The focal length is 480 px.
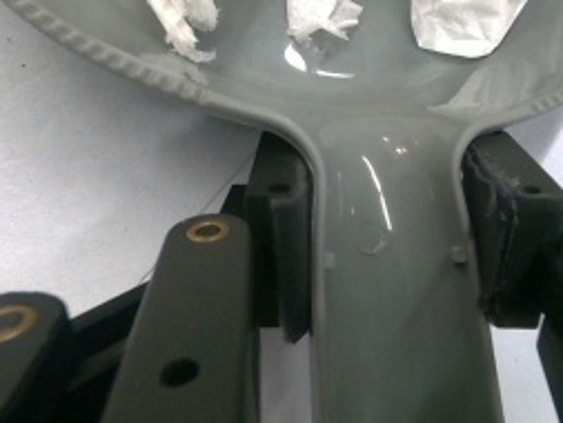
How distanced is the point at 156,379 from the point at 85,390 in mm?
17

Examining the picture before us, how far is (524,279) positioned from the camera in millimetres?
80

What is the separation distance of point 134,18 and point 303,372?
84 mm

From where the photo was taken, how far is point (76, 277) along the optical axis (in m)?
0.106

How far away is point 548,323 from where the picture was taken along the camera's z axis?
7.7cm

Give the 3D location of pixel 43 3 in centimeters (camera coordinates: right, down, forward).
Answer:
(-4.0, -3.6, 8.8)

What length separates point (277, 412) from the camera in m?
0.105

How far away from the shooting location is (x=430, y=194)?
9.2 centimetres

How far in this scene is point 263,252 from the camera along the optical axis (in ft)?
0.274

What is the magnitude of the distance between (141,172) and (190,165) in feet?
0.034

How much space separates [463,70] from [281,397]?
89 mm

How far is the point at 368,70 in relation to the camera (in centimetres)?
11.5

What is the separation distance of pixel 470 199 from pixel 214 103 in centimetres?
5.1

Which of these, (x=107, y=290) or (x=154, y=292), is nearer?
(x=154, y=292)

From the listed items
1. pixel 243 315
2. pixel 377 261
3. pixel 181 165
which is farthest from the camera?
pixel 181 165

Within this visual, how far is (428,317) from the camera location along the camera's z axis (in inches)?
3.33

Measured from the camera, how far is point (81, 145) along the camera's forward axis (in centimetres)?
11.1

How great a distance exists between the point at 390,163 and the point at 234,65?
0.139ft

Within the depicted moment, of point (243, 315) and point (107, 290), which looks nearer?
point (243, 315)

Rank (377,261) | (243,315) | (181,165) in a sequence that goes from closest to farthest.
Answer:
(243,315), (377,261), (181,165)

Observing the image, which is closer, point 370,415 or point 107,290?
point 370,415

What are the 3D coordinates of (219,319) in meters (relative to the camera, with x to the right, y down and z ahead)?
(-0.008, 0.013, 0.062)

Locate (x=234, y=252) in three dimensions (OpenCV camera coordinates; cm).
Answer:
(-0.7, 0.6, 7.5)
